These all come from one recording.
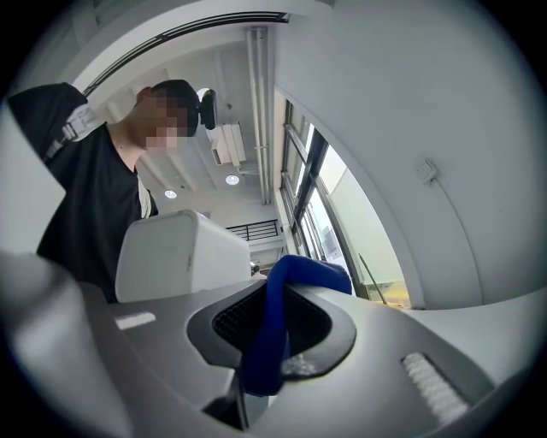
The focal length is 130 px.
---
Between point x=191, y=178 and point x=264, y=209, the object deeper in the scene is point x=264, y=209.
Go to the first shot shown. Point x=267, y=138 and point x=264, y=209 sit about 3.26 m from each other.
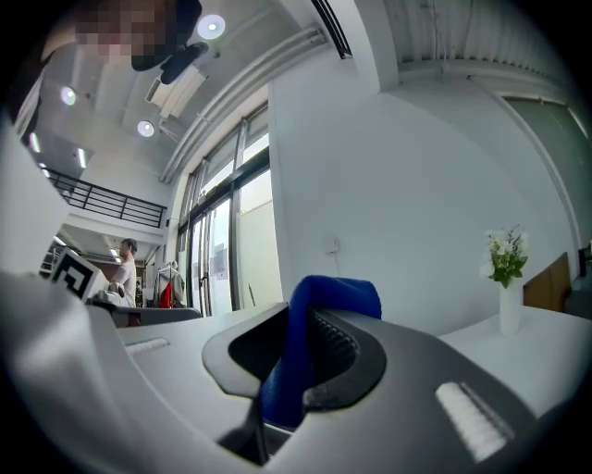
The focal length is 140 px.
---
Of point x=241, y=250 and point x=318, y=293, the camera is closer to point x=318, y=293.
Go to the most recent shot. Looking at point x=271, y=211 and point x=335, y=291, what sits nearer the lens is point x=335, y=291.
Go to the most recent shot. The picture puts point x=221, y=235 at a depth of 1.90 m.
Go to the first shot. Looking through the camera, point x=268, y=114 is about 2.91 m away.
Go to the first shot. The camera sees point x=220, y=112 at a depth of 3.13 m.
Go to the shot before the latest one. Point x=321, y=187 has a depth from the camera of 1.87 m.
